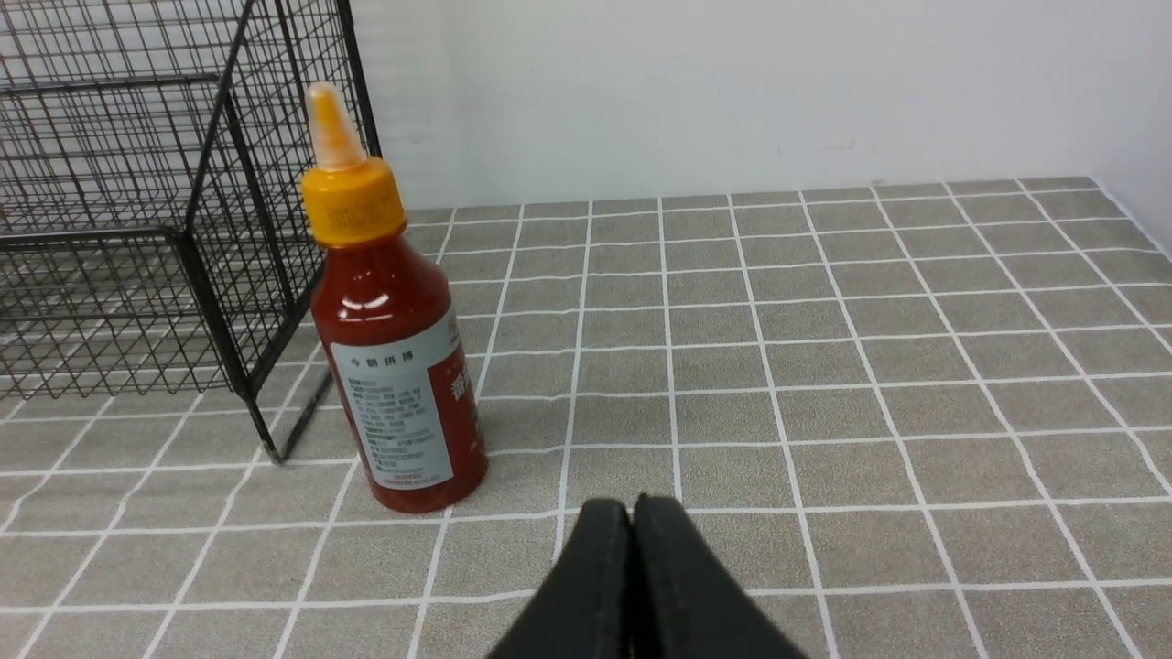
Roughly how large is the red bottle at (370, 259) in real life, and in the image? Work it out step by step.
True size ≈ 17.6 cm
Edges: (326, 84), (433, 511)
Size in the image = √((433 − 326)² + (511 − 84)²) = 440 px
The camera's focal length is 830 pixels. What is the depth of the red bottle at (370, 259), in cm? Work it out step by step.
Distance = focal length × true size ÷ size in the image = 830 × 17.6 ÷ 440 = 33.2 cm
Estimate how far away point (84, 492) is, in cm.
37.9
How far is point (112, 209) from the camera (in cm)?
62.4
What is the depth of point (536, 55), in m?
0.539
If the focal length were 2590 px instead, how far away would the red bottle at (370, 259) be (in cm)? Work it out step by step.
Distance = focal length × true size ÷ size in the image = 2590 × 17.6 ÷ 440 = 103.6 cm
